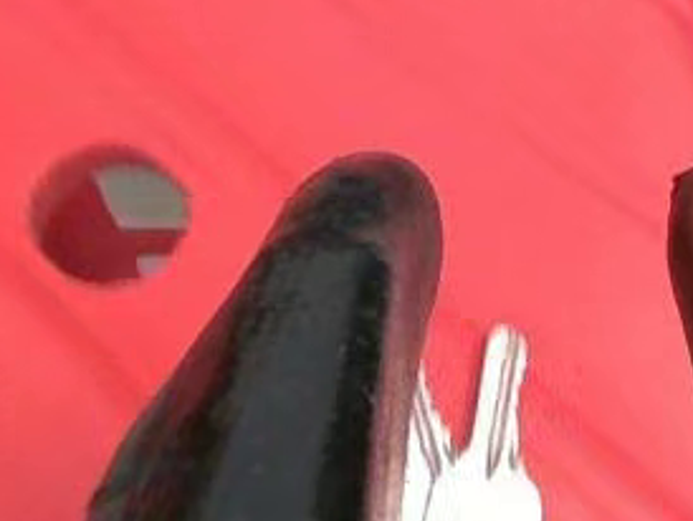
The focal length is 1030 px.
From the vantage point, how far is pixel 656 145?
205mm

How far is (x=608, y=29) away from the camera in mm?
220

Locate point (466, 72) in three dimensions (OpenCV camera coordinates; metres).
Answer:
(0.025, -0.040, 0.216)

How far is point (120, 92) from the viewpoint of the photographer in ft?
0.720

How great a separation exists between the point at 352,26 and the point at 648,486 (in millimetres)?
114

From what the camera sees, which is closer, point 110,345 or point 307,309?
point 307,309

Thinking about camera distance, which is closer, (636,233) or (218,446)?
(218,446)

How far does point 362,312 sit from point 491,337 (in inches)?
4.76

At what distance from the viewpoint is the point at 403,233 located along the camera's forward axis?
82 mm

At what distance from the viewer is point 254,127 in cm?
21.3

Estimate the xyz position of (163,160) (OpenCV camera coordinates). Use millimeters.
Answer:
(-36, -21, 211)

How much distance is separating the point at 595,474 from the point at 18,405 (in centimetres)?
10.0

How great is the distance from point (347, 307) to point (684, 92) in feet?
0.536

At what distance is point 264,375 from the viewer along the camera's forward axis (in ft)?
0.212

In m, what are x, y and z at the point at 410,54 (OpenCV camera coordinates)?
(0.013, -0.045, 0.219)

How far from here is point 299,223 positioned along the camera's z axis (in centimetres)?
7.9

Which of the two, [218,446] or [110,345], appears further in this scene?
[110,345]

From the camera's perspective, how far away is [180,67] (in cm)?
22.1

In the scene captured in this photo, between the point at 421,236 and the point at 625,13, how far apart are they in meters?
0.153

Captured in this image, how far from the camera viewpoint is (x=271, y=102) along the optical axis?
0.709 feet

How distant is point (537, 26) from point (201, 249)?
0.087 meters
